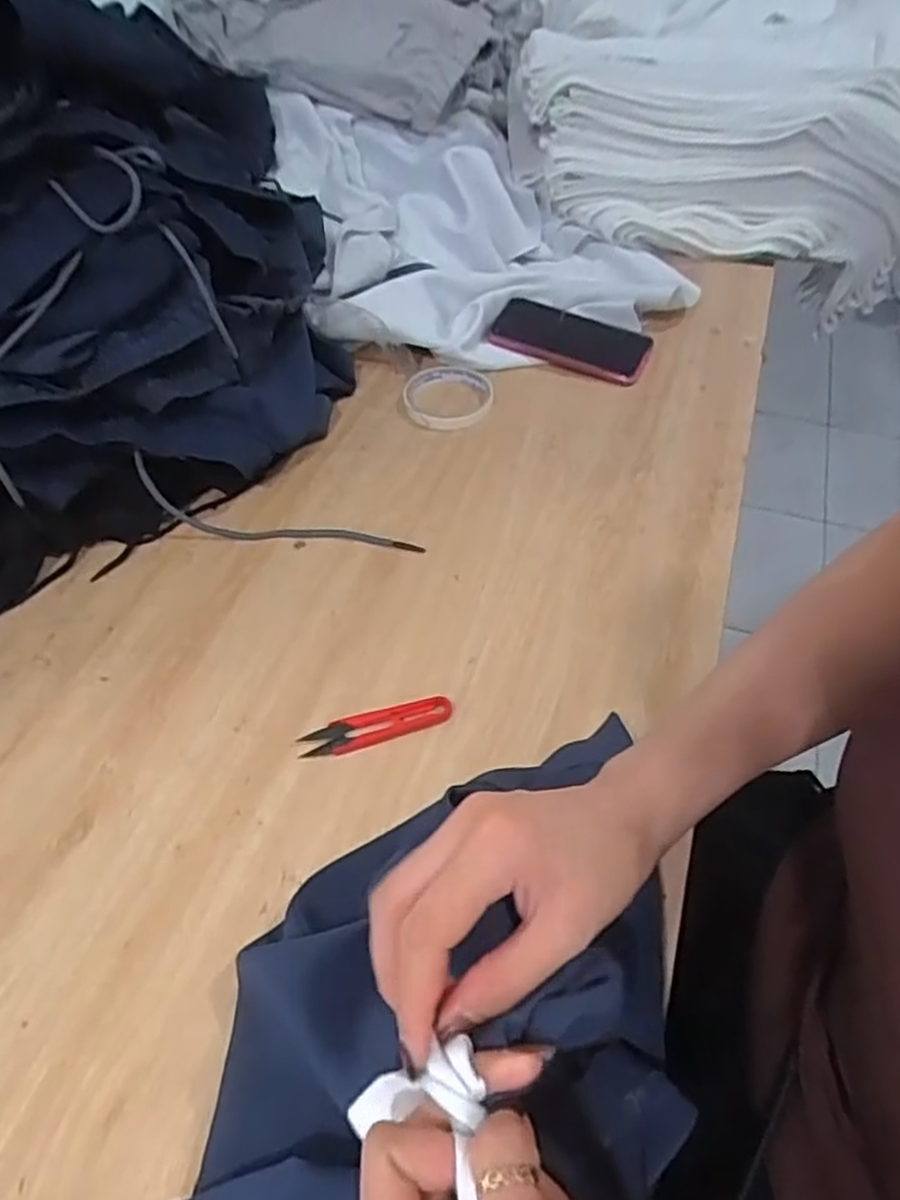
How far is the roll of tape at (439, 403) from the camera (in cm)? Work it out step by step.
Edge pixels: (402, 397), (493, 397)
Actual size ≈ 9.0 cm
Apparent size = 493 - 402 = 91 px
Focal length ≈ 750 px
Depth = focal length × actual size / apparent size = 750 × 9.0 / 91 = 74.2 cm
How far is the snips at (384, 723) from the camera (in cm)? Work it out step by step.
Edge pixels: (299, 744), (452, 703)
Actual size ≈ 10.5 cm
Apparent size = √((452 - 299)² + (744 - 703)²) = 158 px
Depth = focal length × actual size / apparent size = 750 × 10.5 / 158 = 49.8 cm
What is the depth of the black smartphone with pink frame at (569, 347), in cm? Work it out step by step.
Edge pixels: (494, 320), (644, 365)
Actual size ≈ 16.3 cm
Apparent size = √((644 - 494)² + (365 - 320)²) = 157 px
Depth = focal length × actual size / apparent size = 750 × 16.3 / 157 = 77.9 cm
